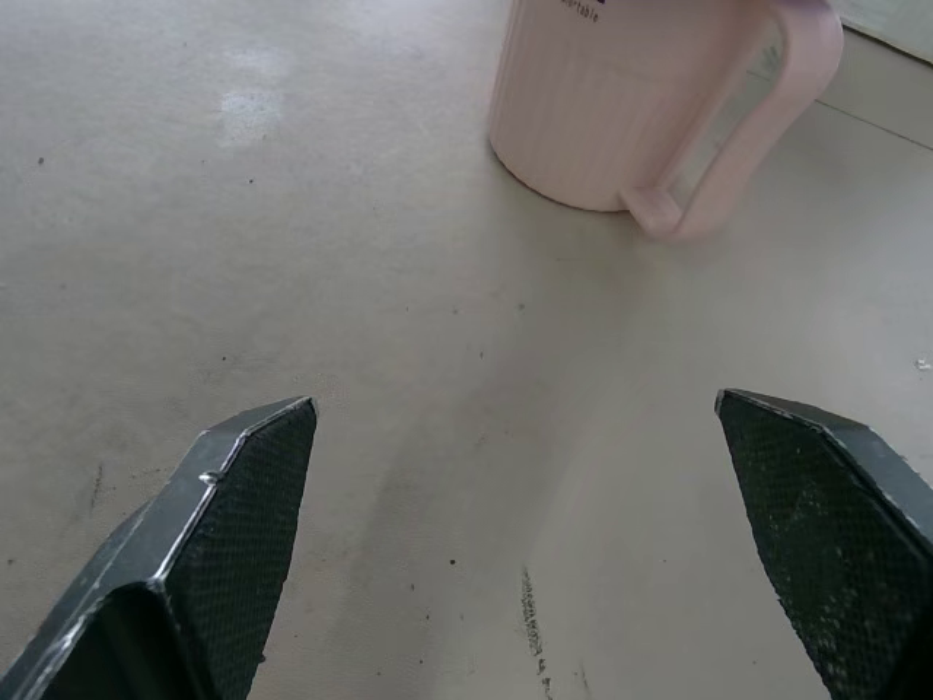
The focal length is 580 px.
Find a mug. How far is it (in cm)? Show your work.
Position in the image: (610, 86)
Edge pixels: (490, 119), (793, 119)
Size in pixels = 793 − 490 = 303 px
Real size ≈ 9.4 cm
Depth = focal length × real size ÷ size in pixels = 580 × 9.4 ÷ 303 = 18.0 cm
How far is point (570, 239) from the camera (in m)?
0.19
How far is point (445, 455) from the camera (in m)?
0.14
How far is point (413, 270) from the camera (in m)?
0.17
